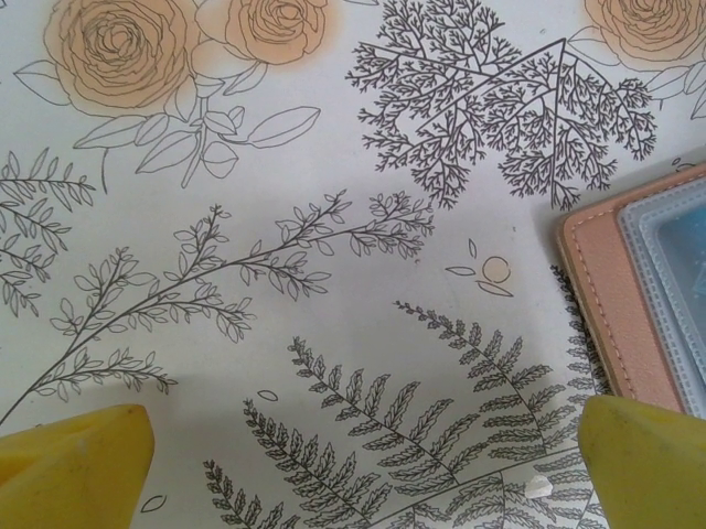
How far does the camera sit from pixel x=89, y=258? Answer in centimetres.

11.0

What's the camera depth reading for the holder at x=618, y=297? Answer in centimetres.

11.0

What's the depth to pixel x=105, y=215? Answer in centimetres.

11.1

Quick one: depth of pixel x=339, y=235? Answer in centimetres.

11.3

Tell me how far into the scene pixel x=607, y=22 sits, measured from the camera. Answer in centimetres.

12.0

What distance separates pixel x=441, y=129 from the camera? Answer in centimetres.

11.6

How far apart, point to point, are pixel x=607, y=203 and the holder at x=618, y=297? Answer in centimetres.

2.5

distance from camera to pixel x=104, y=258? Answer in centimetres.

11.0

